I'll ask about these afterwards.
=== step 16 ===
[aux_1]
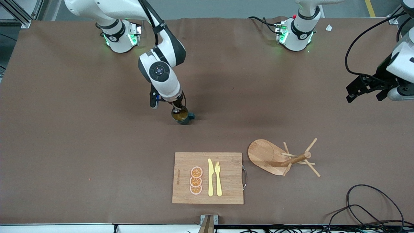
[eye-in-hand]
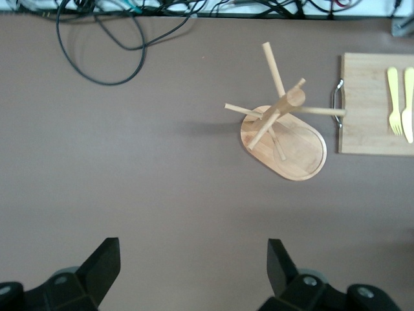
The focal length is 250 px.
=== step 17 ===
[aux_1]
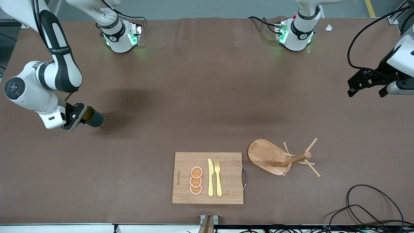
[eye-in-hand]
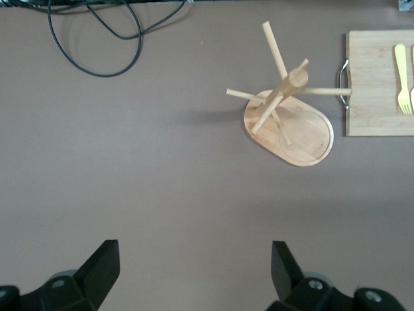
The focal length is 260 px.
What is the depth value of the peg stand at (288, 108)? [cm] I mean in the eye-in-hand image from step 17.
59.6
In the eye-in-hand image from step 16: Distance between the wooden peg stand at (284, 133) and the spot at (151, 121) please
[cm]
32.3
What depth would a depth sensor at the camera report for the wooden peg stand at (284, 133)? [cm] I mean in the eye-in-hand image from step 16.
59.8
